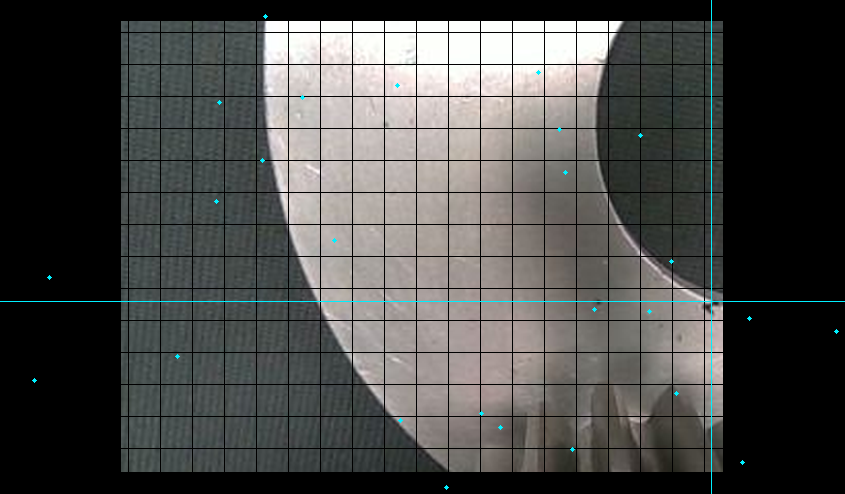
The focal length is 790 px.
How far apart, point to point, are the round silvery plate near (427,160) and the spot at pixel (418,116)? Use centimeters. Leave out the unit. 0.6
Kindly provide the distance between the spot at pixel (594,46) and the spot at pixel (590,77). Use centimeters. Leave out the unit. 0.4
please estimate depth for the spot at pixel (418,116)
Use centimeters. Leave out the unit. 10.6
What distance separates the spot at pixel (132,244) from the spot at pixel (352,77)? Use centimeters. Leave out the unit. 4.4
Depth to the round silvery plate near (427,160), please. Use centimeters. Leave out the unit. 10.7
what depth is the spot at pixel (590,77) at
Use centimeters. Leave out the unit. 10.2
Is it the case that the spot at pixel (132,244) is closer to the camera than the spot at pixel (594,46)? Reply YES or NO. NO
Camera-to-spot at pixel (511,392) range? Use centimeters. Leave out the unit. 11.2
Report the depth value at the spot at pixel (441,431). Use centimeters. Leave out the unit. 11.6
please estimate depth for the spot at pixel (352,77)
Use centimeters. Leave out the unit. 10.6
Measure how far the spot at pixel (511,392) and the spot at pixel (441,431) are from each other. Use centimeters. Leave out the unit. 1.2
